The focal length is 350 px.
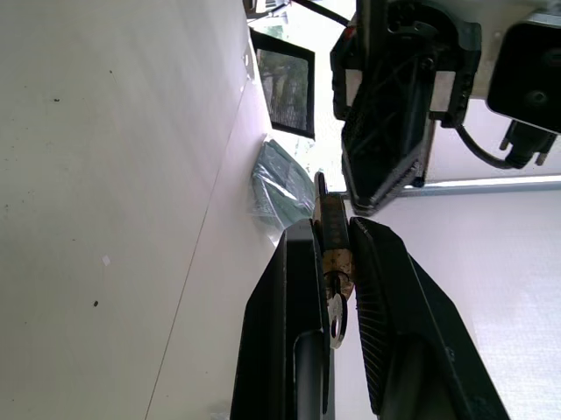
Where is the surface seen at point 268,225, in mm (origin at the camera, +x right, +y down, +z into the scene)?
(-12, 26, 583)

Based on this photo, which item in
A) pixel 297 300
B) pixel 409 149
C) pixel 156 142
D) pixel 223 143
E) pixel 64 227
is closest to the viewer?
pixel 297 300

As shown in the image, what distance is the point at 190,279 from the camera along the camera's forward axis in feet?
1.143

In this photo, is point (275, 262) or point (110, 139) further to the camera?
point (110, 139)

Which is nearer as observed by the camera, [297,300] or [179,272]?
[297,300]

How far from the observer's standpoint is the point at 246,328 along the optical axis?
0.064 m

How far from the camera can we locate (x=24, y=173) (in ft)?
0.559

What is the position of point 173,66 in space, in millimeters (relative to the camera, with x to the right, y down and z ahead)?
(-101, -142, 340)

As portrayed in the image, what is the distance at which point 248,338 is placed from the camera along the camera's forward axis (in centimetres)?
6.2

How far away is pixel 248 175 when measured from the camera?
544 mm

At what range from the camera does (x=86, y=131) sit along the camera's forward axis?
215 millimetres

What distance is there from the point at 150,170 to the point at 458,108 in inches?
9.21

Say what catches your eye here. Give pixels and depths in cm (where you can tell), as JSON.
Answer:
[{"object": "brass padlock", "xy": [334, 241], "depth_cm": 8.9}, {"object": "silvery key", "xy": [336, 317]}]

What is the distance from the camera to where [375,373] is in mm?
67

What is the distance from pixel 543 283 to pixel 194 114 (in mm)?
860

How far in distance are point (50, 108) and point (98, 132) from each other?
0.040 metres

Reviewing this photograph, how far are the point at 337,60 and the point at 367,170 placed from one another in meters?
0.055

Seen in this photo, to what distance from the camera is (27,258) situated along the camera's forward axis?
0.169 m
